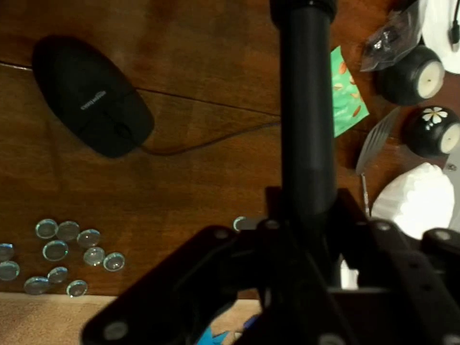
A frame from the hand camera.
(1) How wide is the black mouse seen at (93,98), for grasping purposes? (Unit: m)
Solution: 0.059 m
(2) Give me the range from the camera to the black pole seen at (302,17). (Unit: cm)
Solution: 15.5 cm
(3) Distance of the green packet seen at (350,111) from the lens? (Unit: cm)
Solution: 39.4 cm
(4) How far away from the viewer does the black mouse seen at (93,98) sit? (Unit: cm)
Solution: 26.5 cm
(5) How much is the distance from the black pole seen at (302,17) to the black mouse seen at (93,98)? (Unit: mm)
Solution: 177 mm
